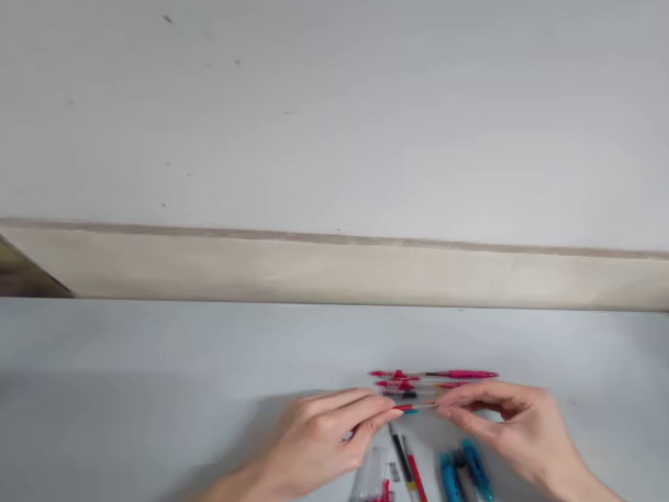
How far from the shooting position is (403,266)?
43.4 cm

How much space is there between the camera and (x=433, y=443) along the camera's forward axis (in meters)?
0.289

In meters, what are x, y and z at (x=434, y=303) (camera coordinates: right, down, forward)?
(0.135, 0.094, 0.458)

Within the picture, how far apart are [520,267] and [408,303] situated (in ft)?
0.540

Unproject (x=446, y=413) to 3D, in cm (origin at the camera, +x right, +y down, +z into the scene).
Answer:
(8.8, 17.6, 25.2)

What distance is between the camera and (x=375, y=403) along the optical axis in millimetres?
264

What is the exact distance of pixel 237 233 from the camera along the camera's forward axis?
0.481m

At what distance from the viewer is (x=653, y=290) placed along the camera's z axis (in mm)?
367

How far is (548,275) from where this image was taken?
0.394 metres

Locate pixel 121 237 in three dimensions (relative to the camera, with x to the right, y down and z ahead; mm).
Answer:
(-238, -15, 509)

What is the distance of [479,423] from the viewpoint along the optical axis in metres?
0.230

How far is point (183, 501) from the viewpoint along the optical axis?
0.873 feet

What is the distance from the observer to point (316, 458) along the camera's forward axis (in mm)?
241
